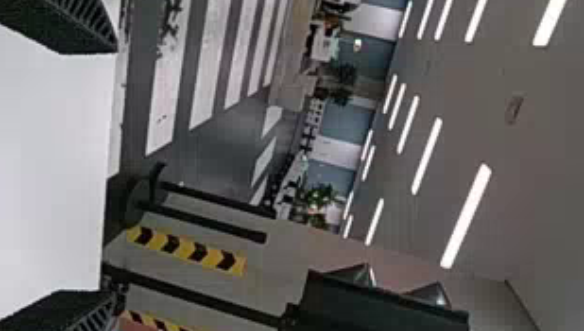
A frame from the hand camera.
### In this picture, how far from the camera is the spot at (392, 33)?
approx. 585.6 in

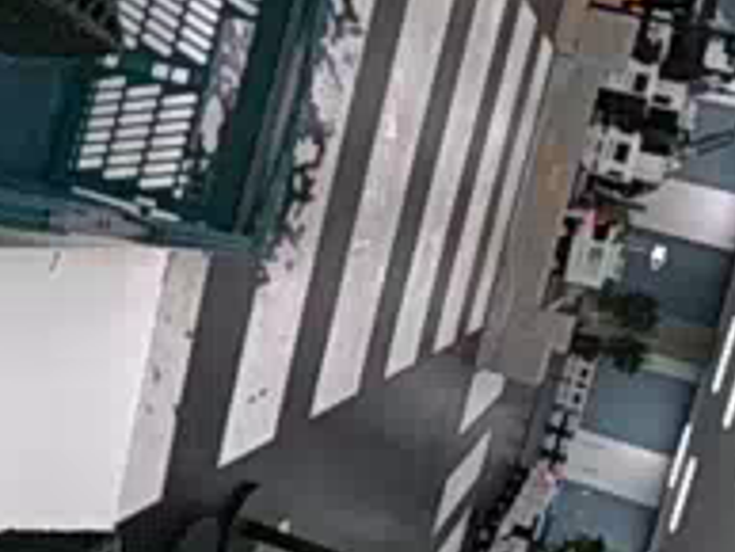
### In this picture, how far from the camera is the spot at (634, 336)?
approx. 590.8 in

